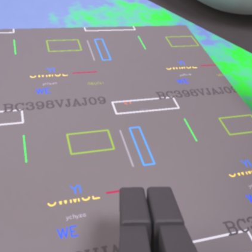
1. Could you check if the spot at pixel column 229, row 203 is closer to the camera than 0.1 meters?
nope
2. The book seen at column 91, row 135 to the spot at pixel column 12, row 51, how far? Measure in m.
0.082 meters
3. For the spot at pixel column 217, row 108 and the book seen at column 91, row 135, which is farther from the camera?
the spot at pixel column 217, row 108
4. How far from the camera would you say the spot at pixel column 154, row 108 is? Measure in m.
0.187 meters
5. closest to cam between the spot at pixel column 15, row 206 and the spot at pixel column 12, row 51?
the spot at pixel column 15, row 206
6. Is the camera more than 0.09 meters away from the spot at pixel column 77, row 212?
yep
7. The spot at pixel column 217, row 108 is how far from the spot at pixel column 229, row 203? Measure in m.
0.064 meters
